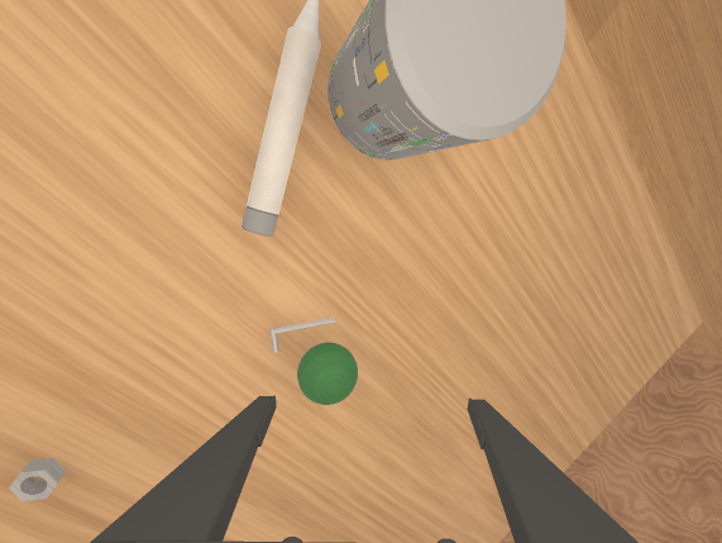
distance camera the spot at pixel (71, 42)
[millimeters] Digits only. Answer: 180
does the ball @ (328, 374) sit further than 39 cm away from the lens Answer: No
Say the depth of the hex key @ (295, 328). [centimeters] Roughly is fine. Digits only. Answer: 24
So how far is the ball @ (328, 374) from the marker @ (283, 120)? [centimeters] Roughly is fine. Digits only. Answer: 15
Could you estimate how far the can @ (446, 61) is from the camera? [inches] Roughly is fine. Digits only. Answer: 5
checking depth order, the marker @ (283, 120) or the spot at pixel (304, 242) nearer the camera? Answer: marker @ (283, 120)
